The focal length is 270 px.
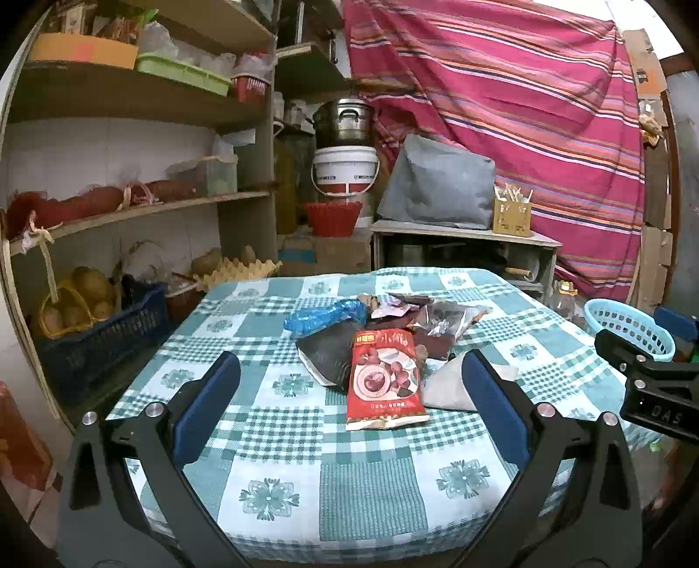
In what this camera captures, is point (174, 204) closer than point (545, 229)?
Yes

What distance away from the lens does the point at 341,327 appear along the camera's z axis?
12.50 inches

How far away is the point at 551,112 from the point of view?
89.1 cm

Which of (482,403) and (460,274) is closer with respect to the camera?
(482,403)

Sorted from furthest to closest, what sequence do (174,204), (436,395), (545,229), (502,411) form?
(545,229)
(174,204)
(436,395)
(502,411)

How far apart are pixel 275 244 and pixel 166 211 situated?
417 mm

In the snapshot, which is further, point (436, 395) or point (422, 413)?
point (436, 395)

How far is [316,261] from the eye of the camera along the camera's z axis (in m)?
0.961

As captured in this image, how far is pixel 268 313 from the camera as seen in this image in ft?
1.570

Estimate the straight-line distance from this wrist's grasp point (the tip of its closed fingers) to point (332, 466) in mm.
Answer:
140

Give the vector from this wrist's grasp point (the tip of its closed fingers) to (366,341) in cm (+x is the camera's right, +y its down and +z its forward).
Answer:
(1.8, 3.0, 14.1)

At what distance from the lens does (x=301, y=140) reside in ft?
3.937

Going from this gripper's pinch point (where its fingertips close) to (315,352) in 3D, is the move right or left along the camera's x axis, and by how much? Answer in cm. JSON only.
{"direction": "left", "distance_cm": 3.7}

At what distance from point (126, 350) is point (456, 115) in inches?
59.89

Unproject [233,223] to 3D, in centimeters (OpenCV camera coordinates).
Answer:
(-45.1, -21.4, 97.8)

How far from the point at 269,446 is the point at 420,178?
1.034m

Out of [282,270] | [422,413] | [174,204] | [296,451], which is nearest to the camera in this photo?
[296,451]

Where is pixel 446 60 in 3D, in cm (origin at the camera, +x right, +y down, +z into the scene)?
(49.6, -110.9, 97.2)

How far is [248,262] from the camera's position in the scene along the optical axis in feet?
3.075

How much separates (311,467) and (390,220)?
1.105 meters

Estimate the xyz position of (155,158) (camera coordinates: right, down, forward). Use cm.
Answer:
(-59.2, -36.6, 60.7)

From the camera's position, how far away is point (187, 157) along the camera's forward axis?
0.741 metres

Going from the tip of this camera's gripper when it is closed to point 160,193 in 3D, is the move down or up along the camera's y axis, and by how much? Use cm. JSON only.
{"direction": "up", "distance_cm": 23.8}

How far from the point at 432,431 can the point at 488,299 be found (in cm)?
36.5

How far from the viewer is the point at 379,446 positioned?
21.1 centimetres

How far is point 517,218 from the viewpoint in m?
0.864

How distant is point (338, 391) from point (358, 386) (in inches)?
1.70
